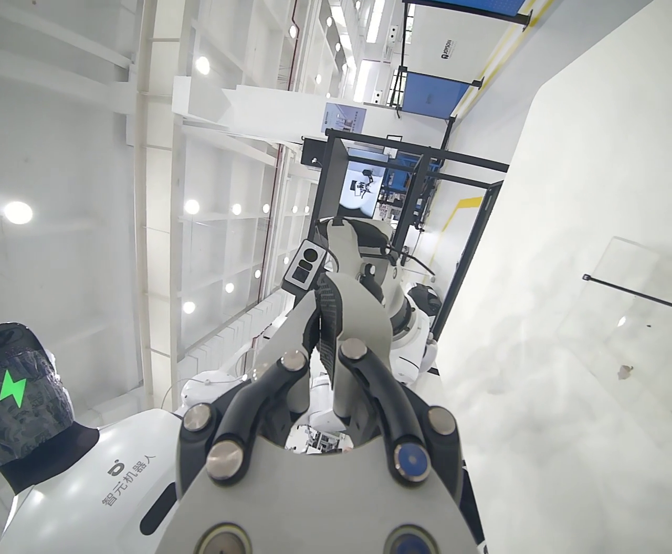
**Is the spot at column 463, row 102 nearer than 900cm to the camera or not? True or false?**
true

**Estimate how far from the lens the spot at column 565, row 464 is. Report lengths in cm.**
about 20.6cm

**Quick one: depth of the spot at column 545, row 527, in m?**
about 0.198m

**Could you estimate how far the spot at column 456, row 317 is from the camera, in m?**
about 0.575m

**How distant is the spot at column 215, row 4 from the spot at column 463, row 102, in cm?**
about 361.1cm

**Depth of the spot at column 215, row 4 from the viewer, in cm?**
about 278.1cm

